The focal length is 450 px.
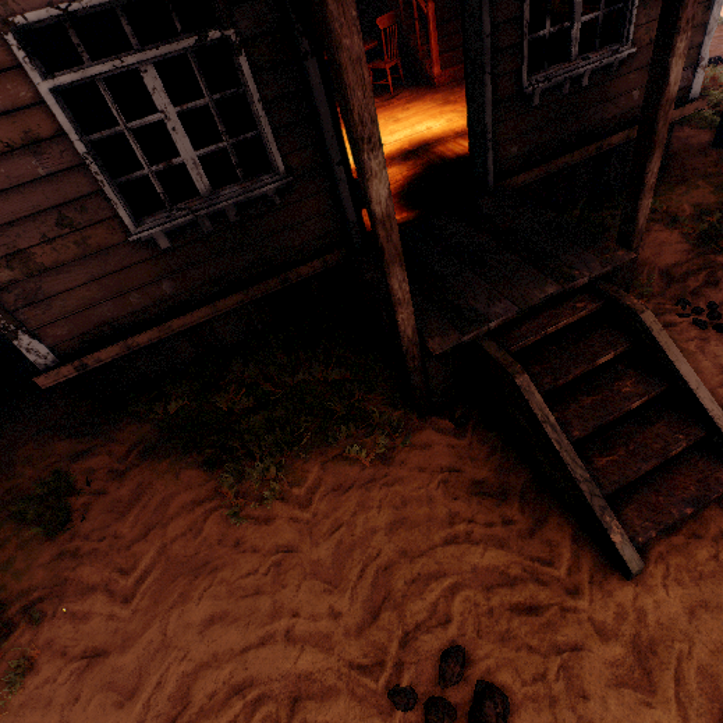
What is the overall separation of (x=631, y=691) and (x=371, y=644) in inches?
61.1

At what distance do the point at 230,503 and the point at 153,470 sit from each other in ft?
3.04

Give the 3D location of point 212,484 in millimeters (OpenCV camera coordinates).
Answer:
(-1260, 1051, 3895)

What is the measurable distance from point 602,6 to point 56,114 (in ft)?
16.6

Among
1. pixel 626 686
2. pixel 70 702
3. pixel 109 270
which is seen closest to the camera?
pixel 626 686

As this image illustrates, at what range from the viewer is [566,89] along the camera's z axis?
466 centimetres

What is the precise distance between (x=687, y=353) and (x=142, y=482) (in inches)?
202

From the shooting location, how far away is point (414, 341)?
3.38m

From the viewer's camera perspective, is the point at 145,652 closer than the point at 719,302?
Yes

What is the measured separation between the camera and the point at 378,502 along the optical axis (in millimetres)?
3514

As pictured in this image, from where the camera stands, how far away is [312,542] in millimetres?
3345

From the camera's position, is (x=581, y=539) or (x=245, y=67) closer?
(x=581, y=539)

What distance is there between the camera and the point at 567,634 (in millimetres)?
2757

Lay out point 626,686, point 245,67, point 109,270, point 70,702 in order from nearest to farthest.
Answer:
point 626,686, point 70,702, point 245,67, point 109,270

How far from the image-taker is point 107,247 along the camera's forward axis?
3923 millimetres

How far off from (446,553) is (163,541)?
2211 millimetres

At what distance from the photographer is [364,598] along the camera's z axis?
3.09 m

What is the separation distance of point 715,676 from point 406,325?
9.19 feet

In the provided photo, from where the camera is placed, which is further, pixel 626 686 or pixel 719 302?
pixel 719 302

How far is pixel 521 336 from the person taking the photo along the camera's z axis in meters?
3.48

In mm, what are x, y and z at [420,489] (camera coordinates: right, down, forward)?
(478, 1027, 3543)

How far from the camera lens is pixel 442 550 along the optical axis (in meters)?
3.20

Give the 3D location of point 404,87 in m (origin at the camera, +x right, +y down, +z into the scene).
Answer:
(0.86, -5.28, 8.55)
